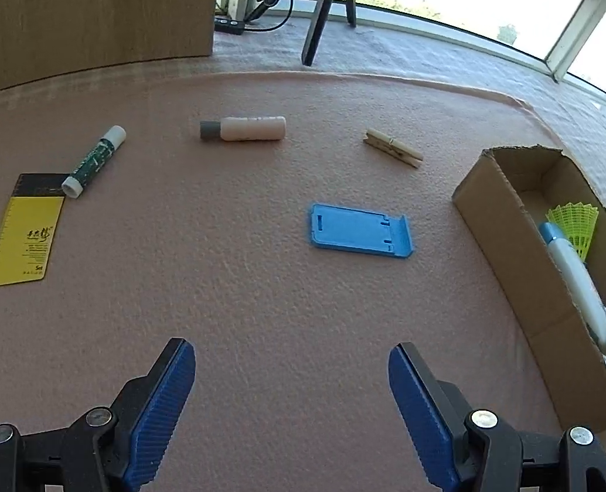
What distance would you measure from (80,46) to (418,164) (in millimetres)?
376

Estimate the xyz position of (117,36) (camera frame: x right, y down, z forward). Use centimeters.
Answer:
(-19.6, -22.5, 30.1)

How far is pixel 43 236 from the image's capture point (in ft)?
0.669

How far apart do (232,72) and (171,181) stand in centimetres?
16.2

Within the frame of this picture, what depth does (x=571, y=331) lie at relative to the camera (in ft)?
0.685

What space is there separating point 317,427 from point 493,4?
0.871 metres

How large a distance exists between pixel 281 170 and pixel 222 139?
0.190 feet

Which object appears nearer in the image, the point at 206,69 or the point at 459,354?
the point at 459,354

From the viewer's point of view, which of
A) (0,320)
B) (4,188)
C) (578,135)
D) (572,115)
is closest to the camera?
(0,320)

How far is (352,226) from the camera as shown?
0.875 ft

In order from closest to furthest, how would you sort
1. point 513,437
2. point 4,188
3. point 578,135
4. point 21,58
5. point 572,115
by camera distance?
point 513,437
point 4,188
point 21,58
point 578,135
point 572,115

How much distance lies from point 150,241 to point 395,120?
0.926 feet

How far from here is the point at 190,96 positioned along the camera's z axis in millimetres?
316

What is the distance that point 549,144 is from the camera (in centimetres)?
47.4

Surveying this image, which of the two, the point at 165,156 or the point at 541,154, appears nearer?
the point at 165,156

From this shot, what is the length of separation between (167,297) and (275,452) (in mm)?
112

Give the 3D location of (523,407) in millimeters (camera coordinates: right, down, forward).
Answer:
(172, 124, 221)

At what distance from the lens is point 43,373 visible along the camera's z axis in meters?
0.161

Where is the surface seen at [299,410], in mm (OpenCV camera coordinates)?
(-1, 94, 191)

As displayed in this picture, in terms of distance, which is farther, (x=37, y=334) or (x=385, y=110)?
(x=385, y=110)

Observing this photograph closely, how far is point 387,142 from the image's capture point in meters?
0.324

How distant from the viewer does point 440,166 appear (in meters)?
0.346

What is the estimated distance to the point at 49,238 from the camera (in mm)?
204
